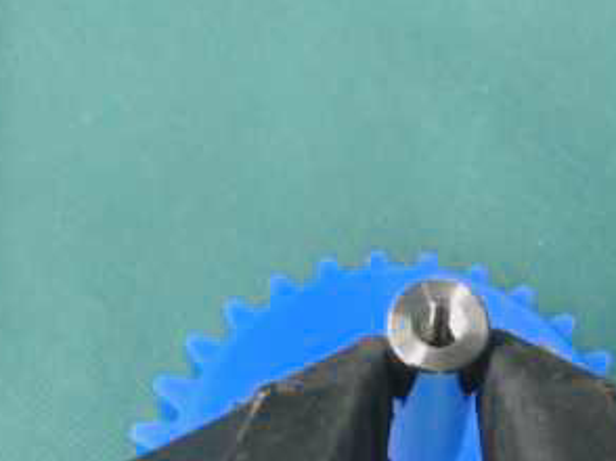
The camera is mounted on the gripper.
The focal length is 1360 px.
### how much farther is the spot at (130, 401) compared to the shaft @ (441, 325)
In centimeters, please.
10.1

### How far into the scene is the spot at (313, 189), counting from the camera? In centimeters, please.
27.8

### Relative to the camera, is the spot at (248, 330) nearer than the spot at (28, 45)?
yes

